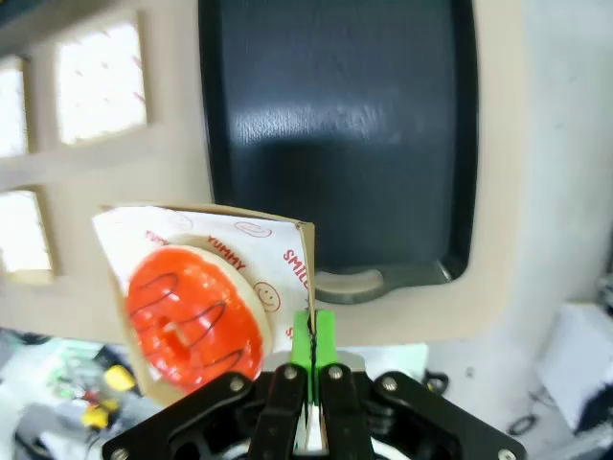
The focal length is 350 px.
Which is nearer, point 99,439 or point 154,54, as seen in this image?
point 154,54

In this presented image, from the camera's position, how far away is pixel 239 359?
148 mm

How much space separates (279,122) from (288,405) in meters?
0.313

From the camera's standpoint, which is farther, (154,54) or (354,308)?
(354,308)

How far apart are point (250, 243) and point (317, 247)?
0.864ft

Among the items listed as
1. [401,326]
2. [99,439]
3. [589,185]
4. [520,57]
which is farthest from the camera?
[589,185]

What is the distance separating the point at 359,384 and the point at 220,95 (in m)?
0.325

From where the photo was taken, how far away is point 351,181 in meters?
0.374

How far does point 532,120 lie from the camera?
1.122 meters

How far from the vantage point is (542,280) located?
138.0 centimetres

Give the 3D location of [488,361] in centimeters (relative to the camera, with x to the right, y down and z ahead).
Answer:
(94.0, 64.4, 156.4)

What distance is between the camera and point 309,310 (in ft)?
0.472

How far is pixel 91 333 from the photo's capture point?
475 mm

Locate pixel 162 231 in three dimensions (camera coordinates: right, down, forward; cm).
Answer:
(-6.8, -0.3, 15.3)

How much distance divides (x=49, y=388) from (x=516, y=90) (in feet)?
3.542

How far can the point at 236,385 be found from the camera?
0.103m

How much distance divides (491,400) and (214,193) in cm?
203.0

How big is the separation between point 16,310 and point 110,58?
19.00 inches

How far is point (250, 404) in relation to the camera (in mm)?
100

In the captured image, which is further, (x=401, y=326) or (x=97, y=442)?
(x=97, y=442)

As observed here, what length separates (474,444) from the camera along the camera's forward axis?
6.6 centimetres

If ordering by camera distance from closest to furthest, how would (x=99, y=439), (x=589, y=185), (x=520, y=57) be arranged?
(x=520, y=57)
(x=99, y=439)
(x=589, y=185)

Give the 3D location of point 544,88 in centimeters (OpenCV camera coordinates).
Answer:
(94.4, -59.3, 106.5)
